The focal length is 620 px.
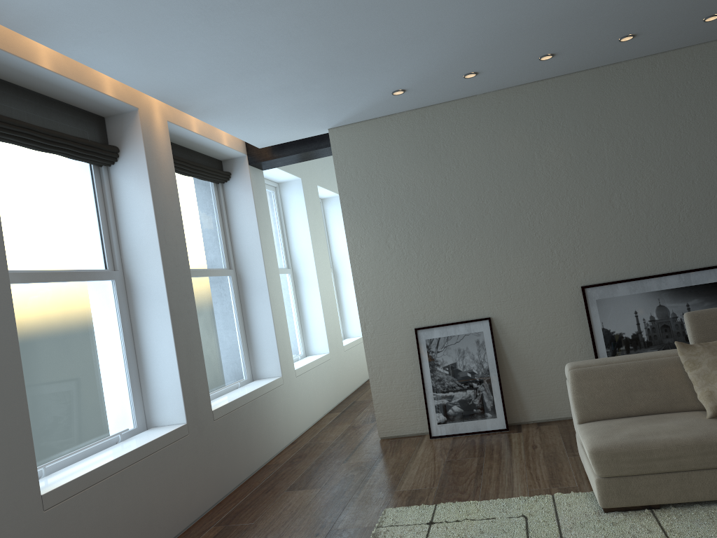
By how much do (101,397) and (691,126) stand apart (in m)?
5.09

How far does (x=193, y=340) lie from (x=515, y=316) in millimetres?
2798

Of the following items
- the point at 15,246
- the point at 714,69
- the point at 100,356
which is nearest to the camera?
the point at 15,246

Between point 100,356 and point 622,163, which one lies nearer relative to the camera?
point 100,356

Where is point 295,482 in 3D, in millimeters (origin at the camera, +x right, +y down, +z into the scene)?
(-503, 1692, 4927)

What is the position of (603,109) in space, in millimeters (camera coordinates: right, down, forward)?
(2131, -1383, 5392)

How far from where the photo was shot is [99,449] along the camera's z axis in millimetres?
4023

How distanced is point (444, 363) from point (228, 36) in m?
3.38

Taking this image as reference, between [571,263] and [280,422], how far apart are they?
3146 millimetres

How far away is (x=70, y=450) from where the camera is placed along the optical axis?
12.4 feet

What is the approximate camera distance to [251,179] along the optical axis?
6480 mm

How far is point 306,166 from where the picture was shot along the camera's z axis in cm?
850

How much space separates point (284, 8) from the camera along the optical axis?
338 cm

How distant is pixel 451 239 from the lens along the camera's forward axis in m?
5.70

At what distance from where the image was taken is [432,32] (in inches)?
159

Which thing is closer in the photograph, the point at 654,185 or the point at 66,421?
the point at 66,421

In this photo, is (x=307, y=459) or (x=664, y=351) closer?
(x=664, y=351)

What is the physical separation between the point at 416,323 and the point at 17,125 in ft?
11.8

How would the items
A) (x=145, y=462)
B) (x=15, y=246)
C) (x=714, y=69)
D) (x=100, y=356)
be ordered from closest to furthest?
(x=15, y=246), (x=145, y=462), (x=100, y=356), (x=714, y=69)

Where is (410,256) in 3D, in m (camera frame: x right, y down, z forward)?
(0.49, -0.12, 5.79)

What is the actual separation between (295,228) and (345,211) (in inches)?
94.1

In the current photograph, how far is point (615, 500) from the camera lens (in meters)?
3.32

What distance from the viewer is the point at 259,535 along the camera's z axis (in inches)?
154
